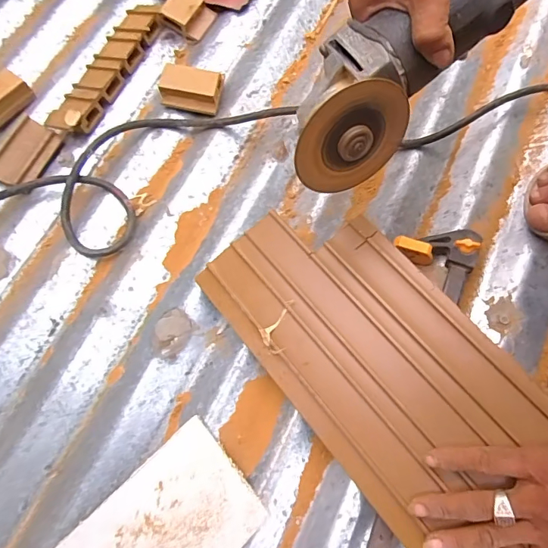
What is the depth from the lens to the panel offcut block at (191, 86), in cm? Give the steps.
Edges: (157, 82), (221, 95)
Actual size across the line of sight ≈ 8.0 cm
Size in pixels = sqrt((221 - 157)^2 + (95 - 82)^2) = 65 px
Focal length ≈ 440 px
Depth = focal length * actual size / size in pixels = 440 * 8.0 / 65 = 54.2 cm
